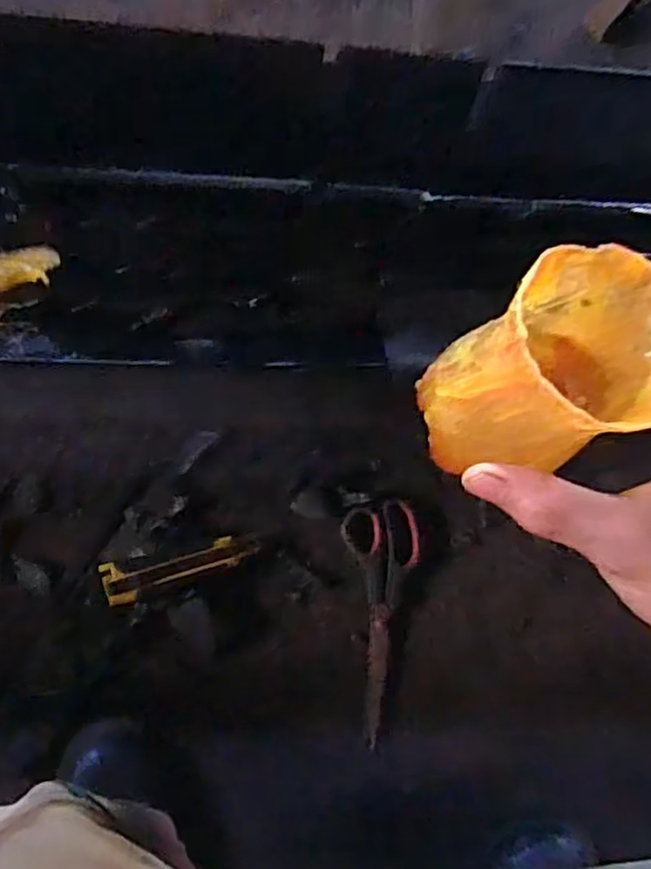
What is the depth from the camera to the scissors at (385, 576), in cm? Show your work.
Edge pixels: (349, 507), (377, 745)
Real size across the view ≈ 22.7 cm
Size in pixels = √((377 − 349)² + (745 − 507)²) = 240 px
Focal length ≈ 670 px
Depth = focal length × real size / size in pixels = 670 × 22.7 / 240 = 63.4 cm
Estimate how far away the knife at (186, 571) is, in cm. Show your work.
Edge pixels: (100, 583), (262, 547)
Real size across the view ≈ 14.9 cm
Size in pixels = √((262 − 100)² + (583 − 547)²) = 166 px
Depth = focal length × real size / size in pixels = 670 × 14.9 / 166 = 60.1 cm
